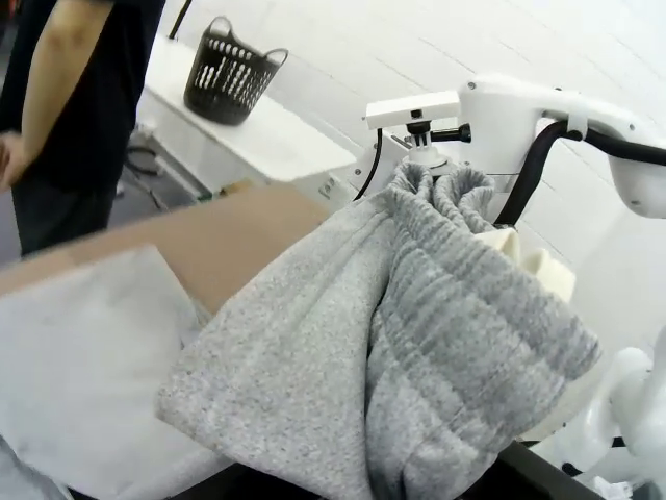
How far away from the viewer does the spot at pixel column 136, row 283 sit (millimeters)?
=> 397
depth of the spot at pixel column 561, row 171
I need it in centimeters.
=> 140.6
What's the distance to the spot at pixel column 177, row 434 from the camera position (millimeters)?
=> 295
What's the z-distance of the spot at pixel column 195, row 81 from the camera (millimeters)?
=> 844
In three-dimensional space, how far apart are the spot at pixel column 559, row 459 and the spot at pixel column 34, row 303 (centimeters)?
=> 84.7
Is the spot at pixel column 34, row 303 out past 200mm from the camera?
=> Yes
